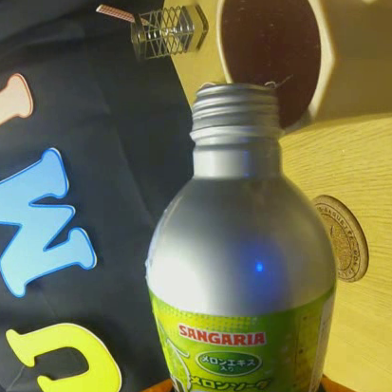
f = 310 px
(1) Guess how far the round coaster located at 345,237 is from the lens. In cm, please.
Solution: 27.4
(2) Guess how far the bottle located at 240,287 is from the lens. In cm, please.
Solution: 7.6
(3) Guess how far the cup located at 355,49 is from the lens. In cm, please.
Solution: 7.6
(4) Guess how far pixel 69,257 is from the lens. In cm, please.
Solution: 72.1
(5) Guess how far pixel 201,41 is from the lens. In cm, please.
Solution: 49.0
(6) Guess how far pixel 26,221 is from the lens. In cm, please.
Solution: 72.9
